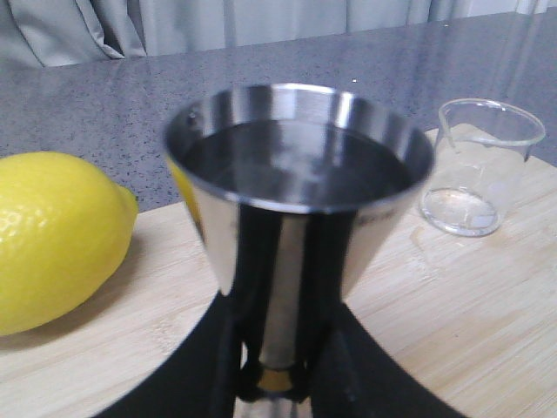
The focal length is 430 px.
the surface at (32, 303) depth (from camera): 0.156 meters.
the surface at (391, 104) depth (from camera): 0.425 meters.
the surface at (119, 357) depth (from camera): 0.171 meters.
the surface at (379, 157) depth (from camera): 0.089 meters.
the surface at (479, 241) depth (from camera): 0.234 meters.
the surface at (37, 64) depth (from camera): 0.483 meters.
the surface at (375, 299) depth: 0.199 meters.
